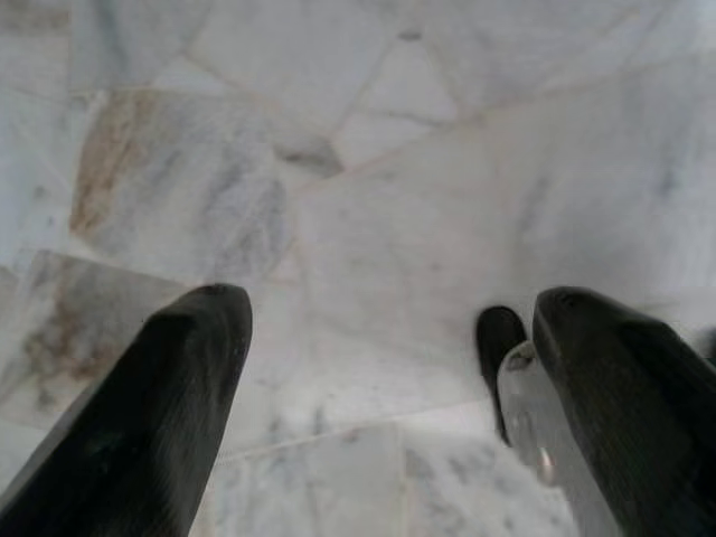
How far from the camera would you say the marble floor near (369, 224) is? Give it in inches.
27.9
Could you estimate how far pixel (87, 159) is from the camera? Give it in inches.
33.3
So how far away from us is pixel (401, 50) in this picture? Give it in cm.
72.2
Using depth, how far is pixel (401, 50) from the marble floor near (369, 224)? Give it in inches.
11.1
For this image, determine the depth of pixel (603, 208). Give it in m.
0.648
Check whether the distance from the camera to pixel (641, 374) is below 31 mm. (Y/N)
N
